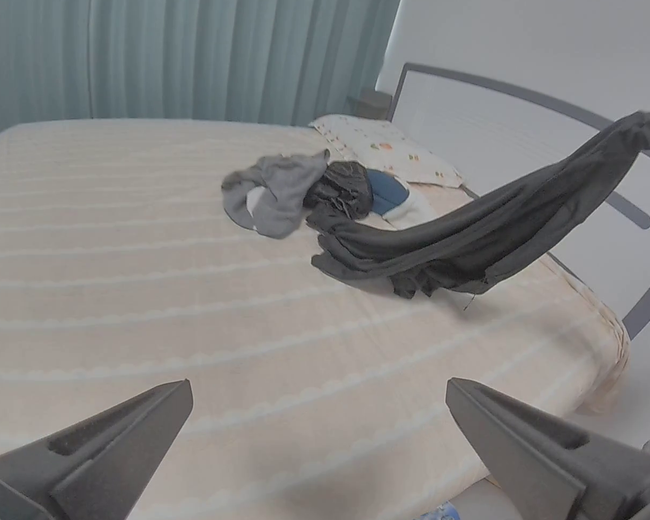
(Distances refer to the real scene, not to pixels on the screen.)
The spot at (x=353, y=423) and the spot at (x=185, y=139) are 99.2 cm apart.
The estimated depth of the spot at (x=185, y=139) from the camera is 86.4 cm.
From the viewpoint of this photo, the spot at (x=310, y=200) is 60.6 cm away.
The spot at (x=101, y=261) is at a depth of 36.2 cm.
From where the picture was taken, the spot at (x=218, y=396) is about 26.8 cm away.
